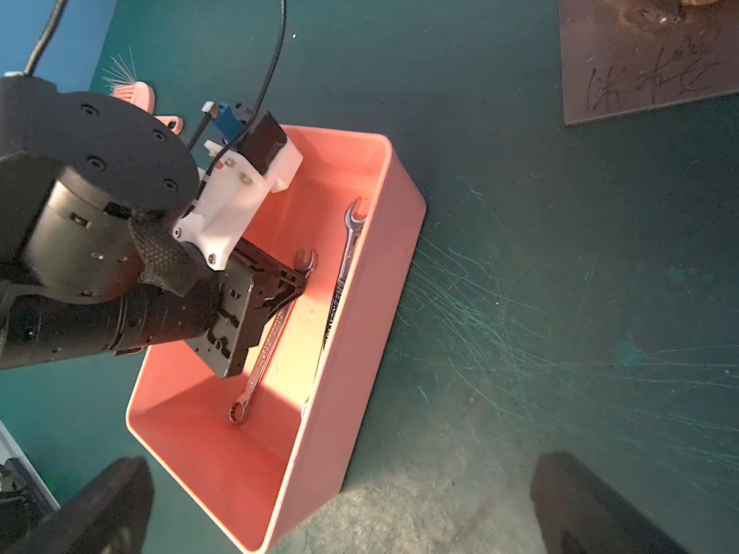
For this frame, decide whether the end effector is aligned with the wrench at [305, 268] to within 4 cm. No.
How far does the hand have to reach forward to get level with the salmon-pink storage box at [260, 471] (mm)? 142 mm.
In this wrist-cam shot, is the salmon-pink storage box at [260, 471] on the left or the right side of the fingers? Left.
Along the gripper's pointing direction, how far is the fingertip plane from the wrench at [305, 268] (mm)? 251 mm.
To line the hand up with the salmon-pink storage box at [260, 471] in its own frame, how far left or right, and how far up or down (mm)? Left by 51 mm, down by 176 mm.
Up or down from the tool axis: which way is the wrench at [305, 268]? Down.
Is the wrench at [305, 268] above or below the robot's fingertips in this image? Above.
